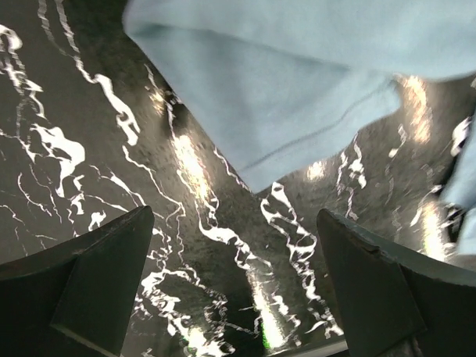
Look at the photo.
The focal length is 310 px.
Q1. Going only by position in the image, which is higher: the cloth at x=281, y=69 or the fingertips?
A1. the cloth at x=281, y=69

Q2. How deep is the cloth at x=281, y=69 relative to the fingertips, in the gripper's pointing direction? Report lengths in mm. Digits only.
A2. 109

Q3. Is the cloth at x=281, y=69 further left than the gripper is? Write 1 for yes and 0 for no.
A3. 0

